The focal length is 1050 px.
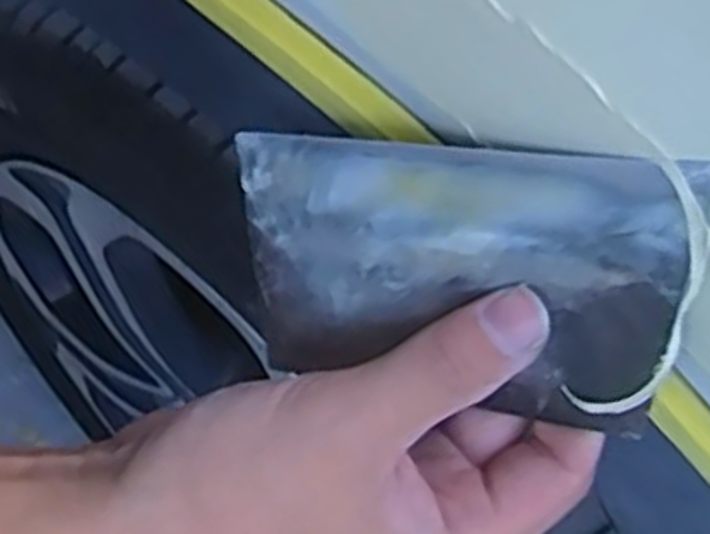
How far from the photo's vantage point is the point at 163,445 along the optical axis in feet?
0.864

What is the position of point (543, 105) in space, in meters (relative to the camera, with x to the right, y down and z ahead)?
(0.045, -0.039, 0.250)

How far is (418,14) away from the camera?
0.262 metres

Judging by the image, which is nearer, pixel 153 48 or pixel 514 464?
pixel 514 464

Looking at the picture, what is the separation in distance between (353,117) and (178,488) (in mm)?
114

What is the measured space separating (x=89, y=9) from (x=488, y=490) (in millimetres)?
218

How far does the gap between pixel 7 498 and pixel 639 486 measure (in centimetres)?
17.8

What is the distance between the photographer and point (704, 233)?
0.786 feet

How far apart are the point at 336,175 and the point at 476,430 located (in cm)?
8.0

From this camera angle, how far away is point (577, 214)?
0.838 feet

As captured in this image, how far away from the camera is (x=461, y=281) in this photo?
281 millimetres

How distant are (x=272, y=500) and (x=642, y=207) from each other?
4.39 inches

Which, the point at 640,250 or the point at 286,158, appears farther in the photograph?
the point at 286,158

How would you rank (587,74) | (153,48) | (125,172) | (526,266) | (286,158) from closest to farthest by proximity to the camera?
(587,74) → (526,266) → (286,158) → (153,48) → (125,172)

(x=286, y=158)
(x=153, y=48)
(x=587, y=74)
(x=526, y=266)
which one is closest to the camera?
(x=587, y=74)

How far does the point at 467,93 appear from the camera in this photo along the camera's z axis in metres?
0.266

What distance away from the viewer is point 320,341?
315 mm

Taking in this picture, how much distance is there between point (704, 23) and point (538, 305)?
0.265 feet

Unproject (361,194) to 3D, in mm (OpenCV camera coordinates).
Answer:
(2, -20, 288)

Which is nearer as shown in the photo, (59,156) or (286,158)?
(286,158)

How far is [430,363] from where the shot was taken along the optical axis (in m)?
0.263

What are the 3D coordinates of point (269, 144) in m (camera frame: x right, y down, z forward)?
(-0.024, -0.035, 0.300)

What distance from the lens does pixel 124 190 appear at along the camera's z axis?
0.523m
